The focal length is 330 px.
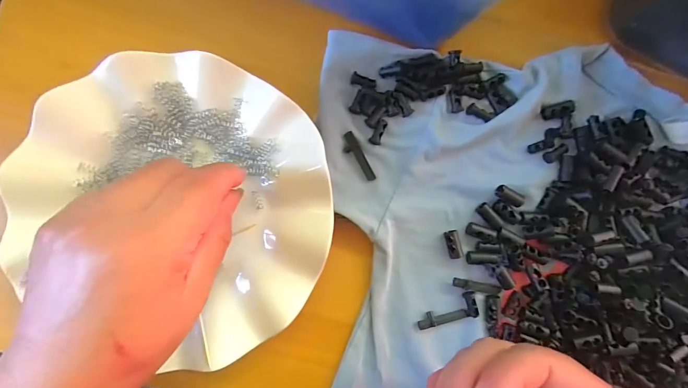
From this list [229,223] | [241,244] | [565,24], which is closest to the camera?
[229,223]

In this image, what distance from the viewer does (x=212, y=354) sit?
19.4cm

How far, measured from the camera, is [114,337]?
13.1cm

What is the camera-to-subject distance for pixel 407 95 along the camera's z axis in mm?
220

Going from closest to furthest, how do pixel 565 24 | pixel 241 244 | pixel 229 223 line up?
pixel 229 223 → pixel 241 244 → pixel 565 24

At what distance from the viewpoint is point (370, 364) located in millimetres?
221

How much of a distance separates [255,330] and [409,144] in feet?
0.495

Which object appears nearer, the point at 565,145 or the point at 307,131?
the point at 307,131

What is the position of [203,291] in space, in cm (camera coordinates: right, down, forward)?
(-7.0, 4.8, 16.7)

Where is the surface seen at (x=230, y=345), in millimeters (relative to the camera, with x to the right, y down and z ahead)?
(-67, 89, 197)

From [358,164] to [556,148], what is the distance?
5.35 inches

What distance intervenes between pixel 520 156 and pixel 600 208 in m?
0.060

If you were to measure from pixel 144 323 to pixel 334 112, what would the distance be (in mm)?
153

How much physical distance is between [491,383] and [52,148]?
26.3cm

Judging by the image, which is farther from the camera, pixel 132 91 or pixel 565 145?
pixel 565 145

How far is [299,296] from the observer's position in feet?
0.655

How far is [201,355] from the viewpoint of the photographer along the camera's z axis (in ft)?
0.637

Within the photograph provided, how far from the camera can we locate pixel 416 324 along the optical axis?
223 millimetres

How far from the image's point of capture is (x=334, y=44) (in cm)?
21.6

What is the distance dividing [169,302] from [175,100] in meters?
0.121

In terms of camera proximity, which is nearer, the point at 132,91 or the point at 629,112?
the point at 132,91

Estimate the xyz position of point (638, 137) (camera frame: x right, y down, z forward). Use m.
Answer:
(0.195, -0.037, 0.221)

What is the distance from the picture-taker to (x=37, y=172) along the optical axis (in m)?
0.195
